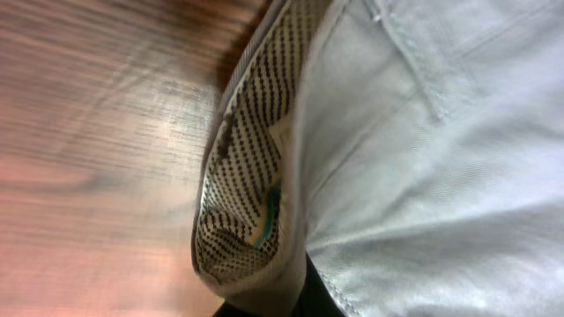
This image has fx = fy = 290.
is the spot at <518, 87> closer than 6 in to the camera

Yep.

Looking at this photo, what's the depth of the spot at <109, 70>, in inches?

About 2.9 in.

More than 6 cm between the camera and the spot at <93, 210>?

Yep.

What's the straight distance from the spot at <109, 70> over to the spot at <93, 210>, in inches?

About 2.5 in.

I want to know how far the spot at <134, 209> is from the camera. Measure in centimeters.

About 11.1 cm.

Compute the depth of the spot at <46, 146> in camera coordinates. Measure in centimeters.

About 8.8 cm.

